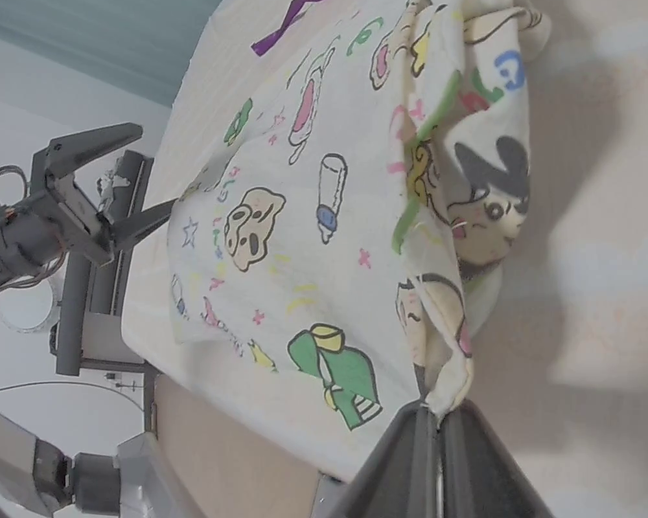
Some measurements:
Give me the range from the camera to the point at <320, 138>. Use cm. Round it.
14cm
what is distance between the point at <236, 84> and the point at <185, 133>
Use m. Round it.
0.36m
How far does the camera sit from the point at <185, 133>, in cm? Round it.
77cm
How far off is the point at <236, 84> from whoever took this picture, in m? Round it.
0.46m
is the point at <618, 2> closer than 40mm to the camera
no
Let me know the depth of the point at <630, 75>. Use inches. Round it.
3in
